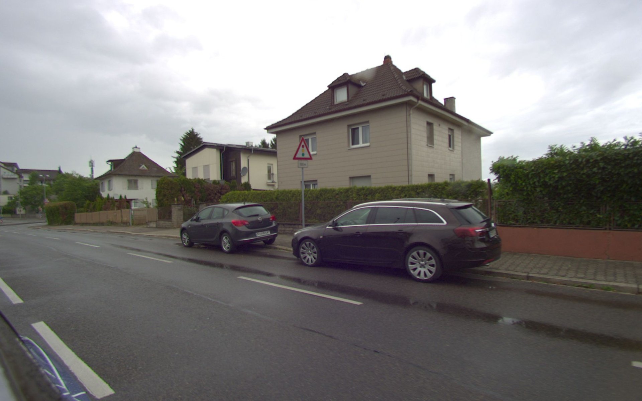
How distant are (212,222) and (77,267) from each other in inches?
144

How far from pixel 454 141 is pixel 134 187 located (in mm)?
42063

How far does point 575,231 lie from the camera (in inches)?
295

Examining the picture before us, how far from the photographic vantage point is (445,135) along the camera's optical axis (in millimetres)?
20260

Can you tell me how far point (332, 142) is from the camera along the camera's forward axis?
19495mm

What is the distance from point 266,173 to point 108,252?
2543 cm

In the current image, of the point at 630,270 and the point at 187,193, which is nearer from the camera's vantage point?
the point at 630,270

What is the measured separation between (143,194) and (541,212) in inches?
1926

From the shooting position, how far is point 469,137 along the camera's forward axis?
2452 cm

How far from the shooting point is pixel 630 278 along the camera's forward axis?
566cm

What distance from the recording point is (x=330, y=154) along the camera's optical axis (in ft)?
64.2

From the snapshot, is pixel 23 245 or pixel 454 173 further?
pixel 454 173

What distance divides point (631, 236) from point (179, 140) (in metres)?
80.8

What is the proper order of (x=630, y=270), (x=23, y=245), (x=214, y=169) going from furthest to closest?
(x=214, y=169) > (x=23, y=245) > (x=630, y=270)

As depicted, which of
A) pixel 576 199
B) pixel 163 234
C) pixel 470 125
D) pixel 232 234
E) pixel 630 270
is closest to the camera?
pixel 630 270

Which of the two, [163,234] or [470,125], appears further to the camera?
[470,125]

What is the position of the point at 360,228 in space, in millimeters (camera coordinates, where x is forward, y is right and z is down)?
(6852, 919, 578)

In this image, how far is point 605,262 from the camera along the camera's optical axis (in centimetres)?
684

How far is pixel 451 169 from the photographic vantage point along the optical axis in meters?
20.8

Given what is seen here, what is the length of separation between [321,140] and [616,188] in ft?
48.5

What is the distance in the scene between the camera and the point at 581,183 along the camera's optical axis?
7345 mm

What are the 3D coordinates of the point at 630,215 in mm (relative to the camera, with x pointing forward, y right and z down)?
(6989, 6579, 330)

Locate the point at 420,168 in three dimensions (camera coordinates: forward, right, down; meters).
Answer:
(17.45, 5.48, -1.58)
